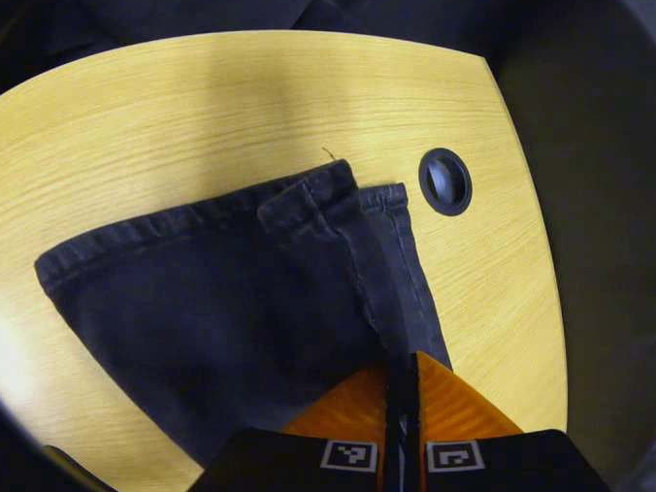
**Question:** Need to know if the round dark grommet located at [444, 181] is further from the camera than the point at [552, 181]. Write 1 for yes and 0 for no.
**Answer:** 0

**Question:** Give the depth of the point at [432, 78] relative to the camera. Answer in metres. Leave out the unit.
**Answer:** 0.211

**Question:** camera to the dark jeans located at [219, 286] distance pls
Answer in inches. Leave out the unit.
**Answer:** 5.2

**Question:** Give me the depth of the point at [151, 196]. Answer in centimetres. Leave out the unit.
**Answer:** 12.6

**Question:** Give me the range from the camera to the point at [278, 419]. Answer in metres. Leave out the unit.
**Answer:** 0.130

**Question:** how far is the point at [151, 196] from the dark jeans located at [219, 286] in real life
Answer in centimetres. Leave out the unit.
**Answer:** 5.6

